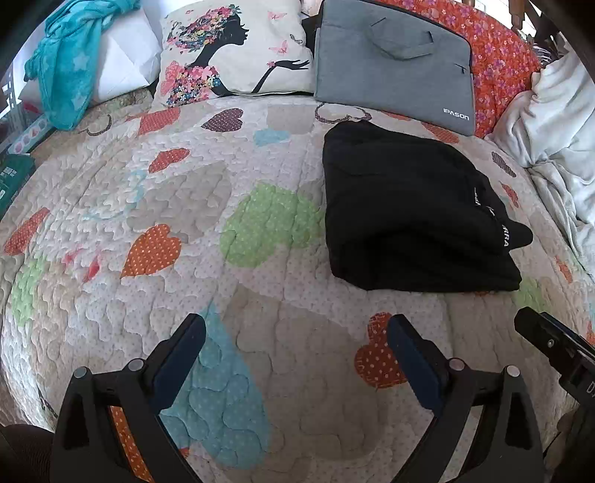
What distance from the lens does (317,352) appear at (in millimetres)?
119

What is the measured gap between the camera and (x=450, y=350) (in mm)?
113

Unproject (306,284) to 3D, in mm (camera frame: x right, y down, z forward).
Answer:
(6, 22, 147)

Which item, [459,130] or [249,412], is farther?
[459,130]

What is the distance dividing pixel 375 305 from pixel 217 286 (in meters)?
0.104

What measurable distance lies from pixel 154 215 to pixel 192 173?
0.242 ft

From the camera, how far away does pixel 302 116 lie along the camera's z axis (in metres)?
0.330

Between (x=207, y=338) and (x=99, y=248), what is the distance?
15.0 centimetres

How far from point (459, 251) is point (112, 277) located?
0.826 feet

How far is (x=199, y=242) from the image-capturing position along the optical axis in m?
0.169

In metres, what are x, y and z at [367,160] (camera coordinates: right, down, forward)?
(0.050, -0.064, 0.149)

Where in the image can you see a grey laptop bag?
(394, 63)

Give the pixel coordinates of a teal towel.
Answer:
(71,63)

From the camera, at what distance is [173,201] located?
0.205m

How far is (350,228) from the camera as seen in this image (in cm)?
11.8

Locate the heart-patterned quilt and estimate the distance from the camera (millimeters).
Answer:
(186, 208), 197 millimeters

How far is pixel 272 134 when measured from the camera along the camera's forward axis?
29.3 centimetres

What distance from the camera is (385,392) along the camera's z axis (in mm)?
102

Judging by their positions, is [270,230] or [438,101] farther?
[438,101]

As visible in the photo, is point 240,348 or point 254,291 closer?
point 240,348

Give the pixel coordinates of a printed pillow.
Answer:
(234, 52)

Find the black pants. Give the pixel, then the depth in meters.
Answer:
(409, 212), 0.107 meters
